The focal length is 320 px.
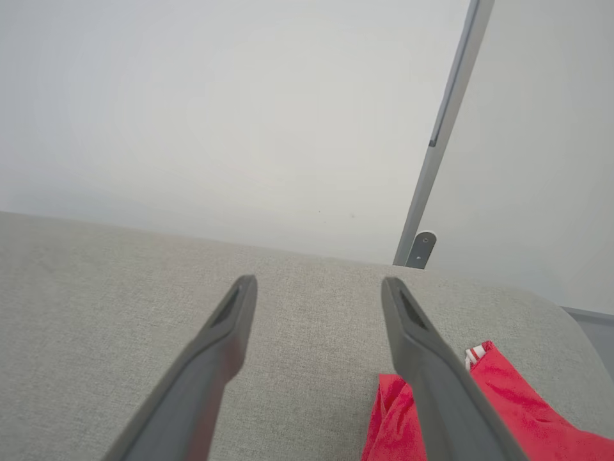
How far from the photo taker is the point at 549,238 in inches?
26.71

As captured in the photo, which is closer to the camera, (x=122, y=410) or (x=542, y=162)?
(x=122, y=410)

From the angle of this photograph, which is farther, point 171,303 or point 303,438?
point 171,303

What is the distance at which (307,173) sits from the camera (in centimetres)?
57.9

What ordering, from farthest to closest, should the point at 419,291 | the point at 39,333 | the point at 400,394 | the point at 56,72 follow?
the point at 56,72 > the point at 419,291 > the point at 39,333 > the point at 400,394

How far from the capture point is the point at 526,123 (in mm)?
541

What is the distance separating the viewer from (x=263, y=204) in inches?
24.87

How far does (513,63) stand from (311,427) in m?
0.584

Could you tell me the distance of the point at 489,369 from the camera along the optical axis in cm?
30.2

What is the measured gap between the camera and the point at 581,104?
510mm

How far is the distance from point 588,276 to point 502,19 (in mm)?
641

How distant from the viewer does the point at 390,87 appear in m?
0.467

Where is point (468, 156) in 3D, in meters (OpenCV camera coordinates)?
(0.307, -0.140, 0.593)

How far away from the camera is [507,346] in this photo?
0.359 metres

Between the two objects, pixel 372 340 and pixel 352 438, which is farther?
pixel 372 340

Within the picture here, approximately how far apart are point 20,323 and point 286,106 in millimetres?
440

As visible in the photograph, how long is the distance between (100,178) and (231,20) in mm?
426

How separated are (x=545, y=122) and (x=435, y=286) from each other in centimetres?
37.5

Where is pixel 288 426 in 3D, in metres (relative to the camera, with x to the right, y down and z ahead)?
(-0.017, 0.171, 0.274)

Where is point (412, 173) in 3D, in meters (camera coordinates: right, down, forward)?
(0.185, -0.099, 0.550)

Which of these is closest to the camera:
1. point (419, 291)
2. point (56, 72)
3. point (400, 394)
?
point (400, 394)

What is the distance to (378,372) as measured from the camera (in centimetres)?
31.8

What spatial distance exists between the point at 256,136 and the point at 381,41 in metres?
0.245
